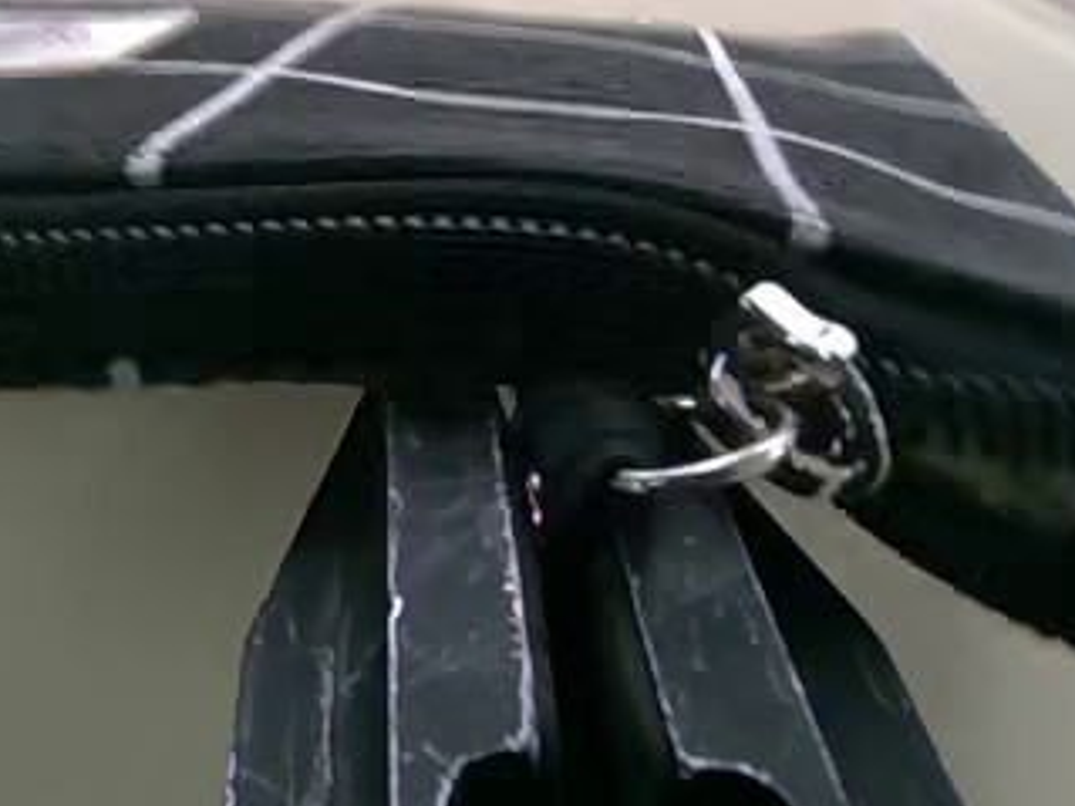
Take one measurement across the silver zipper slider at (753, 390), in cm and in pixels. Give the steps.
Actual size ≈ 1.1 cm
Edges: (751, 481), (757, 285)
Size in the image = sqrt((757 - 751)^2 + (481 - 285)^2) = 196 px
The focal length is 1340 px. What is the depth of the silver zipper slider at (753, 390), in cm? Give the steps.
Distance from the camera = focal length * actual size / size in the image = 1340 * 1.1 / 196 = 7.5 cm
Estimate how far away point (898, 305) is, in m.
0.075
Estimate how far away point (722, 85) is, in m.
0.108
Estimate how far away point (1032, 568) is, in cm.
7.7
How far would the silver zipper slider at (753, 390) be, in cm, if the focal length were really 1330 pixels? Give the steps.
Distance from the camera = focal length * actual size / size in the image = 1330 * 1.1 / 196 = 7.5 cm
